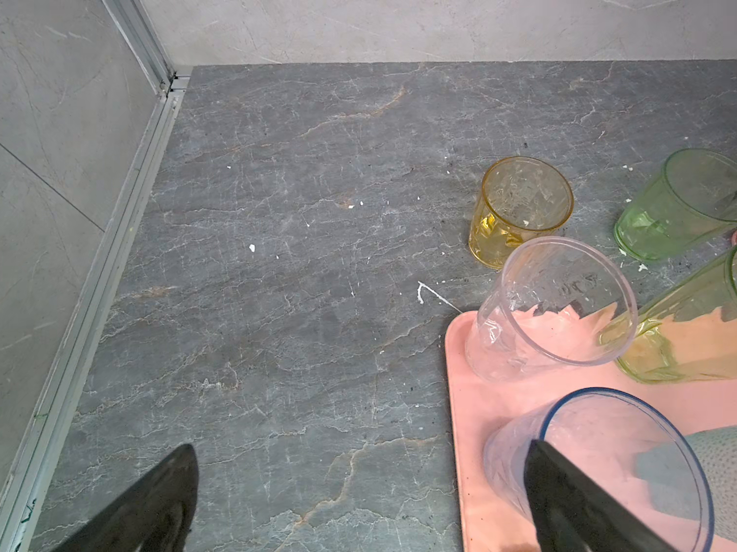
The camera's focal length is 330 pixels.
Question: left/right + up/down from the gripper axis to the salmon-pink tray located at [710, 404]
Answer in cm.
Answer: right: 33.3 centimetres, down: 15.1 centimetres

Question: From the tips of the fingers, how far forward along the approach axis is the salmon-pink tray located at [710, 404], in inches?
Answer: 6.4 inches

